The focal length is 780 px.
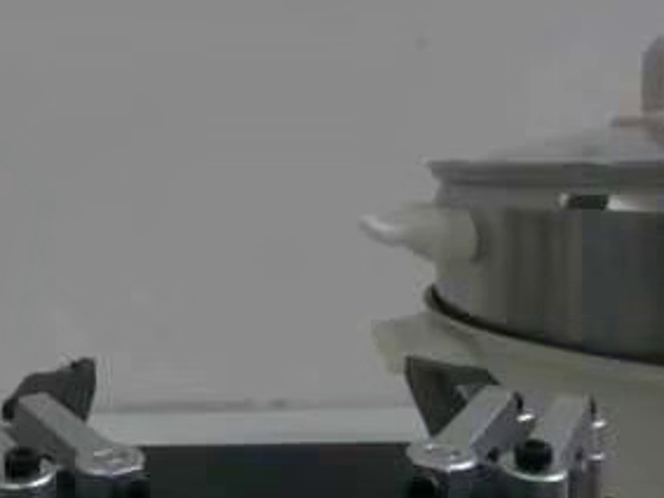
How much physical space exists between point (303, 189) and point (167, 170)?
125 millimetres

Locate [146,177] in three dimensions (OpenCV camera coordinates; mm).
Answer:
(-169, -65, 687)

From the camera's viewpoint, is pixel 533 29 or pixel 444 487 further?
pixel 533 29

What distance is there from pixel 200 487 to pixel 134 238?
55.4cm

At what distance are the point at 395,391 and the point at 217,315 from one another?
177mm

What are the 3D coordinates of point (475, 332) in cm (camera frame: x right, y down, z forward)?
(6.1, 3.6, 35.8)

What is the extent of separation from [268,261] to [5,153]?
0.854 feet

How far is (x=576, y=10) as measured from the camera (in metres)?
0.720

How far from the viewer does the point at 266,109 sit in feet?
2.276

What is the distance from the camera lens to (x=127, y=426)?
0.662 m

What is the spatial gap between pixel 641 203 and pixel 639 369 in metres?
0.060

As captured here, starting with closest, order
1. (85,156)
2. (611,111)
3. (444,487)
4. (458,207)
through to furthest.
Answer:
(444,487) < (458,207) < (85,156) < (611,111)

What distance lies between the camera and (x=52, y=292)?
0.689 metres

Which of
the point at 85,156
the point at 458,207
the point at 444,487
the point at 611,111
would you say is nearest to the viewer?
the point at 444,487

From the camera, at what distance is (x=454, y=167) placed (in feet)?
1.245

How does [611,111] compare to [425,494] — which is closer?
[425,494]

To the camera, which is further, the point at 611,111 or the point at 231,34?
the point at 611,111

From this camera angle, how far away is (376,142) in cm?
71.1

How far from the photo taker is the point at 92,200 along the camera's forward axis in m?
0.683

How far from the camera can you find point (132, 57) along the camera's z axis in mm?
672

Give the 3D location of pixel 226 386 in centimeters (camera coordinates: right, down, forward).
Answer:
(-10.0, 12.6, 71.9)

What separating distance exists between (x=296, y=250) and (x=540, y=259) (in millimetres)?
401

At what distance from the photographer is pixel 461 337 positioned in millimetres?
368
